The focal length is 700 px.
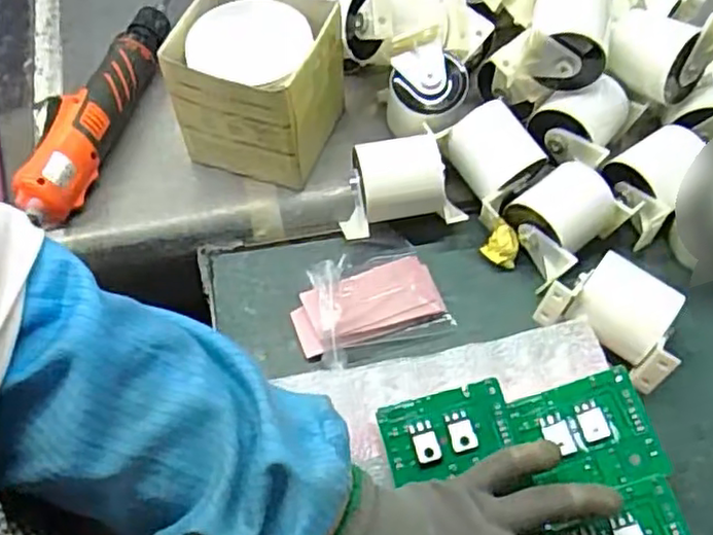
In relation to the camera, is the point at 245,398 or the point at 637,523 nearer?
the point at 245,398

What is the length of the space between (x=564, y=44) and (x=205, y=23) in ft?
0.895

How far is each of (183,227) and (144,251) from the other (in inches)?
1.39

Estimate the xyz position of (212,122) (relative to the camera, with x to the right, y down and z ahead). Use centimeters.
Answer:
(-10.8, -10.8, 52.6)

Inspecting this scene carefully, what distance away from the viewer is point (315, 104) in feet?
1.775

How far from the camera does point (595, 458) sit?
43.9 cm

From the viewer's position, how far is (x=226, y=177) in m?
0.576

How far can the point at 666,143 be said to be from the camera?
573mm

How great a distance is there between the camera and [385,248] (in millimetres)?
549

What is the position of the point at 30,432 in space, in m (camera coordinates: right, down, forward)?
(-0.136, 0.069, 0.295)

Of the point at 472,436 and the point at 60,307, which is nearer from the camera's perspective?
the point at 60,307

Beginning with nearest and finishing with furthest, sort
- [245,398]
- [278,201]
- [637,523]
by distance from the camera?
[245,398], [637,523], [278,201]

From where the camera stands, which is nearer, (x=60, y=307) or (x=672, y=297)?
(x=60, y=307)

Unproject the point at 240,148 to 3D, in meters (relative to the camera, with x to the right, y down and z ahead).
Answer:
(-0.089, -0.091, 0.540)

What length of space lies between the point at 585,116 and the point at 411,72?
0.149m

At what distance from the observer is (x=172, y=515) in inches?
12.70

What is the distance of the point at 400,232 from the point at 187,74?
19.9 cm

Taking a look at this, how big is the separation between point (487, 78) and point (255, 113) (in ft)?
0.741

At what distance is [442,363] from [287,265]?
14.1cm

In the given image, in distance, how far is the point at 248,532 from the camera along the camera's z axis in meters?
0.307

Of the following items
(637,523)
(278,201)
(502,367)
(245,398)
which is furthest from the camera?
(278,201)

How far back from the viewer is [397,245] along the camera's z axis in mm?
554

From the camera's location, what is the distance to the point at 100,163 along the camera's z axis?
0.566m
